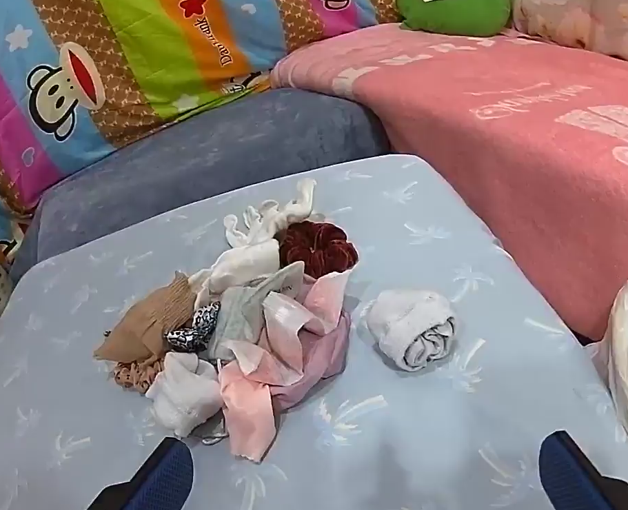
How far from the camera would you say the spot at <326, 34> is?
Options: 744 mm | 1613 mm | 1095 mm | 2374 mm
1095 mm
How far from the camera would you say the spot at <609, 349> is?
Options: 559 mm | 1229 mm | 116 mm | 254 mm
254 mm
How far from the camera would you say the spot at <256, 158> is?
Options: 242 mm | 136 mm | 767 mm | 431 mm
767 mm
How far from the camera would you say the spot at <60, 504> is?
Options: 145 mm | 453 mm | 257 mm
257 mm
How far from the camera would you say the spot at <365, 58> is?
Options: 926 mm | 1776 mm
926 mm
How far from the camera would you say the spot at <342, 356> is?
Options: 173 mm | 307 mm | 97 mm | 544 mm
307 mm
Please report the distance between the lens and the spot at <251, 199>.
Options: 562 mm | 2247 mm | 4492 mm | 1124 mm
562 mm
